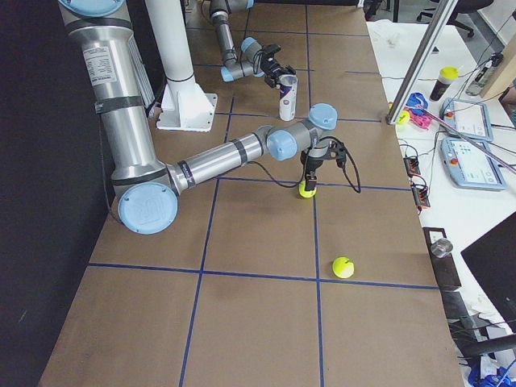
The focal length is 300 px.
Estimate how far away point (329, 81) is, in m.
1.63
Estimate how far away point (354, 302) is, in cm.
96.3
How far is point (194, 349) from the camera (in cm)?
88.8
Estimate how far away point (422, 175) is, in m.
1.38
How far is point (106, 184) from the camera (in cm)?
63.3
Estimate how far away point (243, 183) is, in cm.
123.7
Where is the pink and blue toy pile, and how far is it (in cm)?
(419, 114), 160.6 cm
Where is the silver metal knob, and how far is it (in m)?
(440, 248), 1.079 m
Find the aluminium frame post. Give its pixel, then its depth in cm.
(441, 22), 103.7 cm
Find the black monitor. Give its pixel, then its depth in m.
(489, 259), 0.897 m
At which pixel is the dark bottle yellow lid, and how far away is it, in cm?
(447, 73), 156.0 cm
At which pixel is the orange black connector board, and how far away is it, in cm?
(419, 189), 129.4 cm
